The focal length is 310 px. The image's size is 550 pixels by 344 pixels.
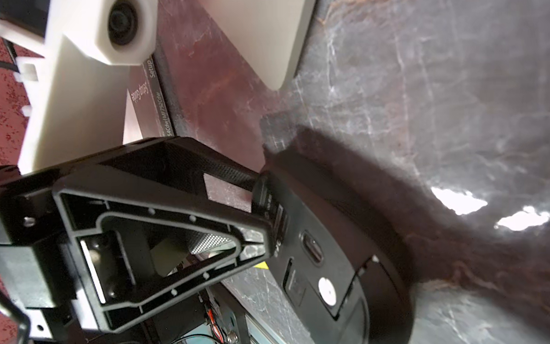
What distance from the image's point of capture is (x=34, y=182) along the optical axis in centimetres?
14.4

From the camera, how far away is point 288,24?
0.126 m

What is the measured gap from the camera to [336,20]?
11.7cm

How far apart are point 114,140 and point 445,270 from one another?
0.175 metres

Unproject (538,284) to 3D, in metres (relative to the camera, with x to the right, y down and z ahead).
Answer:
(0.076, 0.030, 0.076)

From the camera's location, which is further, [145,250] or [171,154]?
[171,154]

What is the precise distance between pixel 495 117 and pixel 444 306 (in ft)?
0.222

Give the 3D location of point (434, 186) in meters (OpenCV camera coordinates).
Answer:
(0.055, 0.004, 0.098)

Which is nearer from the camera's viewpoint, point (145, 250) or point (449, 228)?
point (449, 228)

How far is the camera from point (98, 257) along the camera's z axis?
0.450 feet

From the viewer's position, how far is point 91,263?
0.445 ft

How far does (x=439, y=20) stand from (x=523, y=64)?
26mm

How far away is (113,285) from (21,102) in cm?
51.7

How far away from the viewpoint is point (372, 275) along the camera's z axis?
0.099 m

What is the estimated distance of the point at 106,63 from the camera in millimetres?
147

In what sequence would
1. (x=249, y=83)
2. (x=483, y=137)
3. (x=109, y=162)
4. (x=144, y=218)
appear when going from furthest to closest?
1. (x=249, y=83)
2. (x=109, y=162)
3. (x=144, y=218)
4. (x=483, y=137)

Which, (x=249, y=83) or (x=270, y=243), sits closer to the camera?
(x=270, y=243)

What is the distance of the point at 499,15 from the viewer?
0.237 feet

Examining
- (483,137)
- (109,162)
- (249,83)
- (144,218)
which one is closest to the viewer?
(483,137)

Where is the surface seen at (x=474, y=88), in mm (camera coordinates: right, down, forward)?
(56, -22, 81)

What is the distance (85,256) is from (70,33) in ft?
0.266

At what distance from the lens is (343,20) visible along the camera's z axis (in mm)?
115
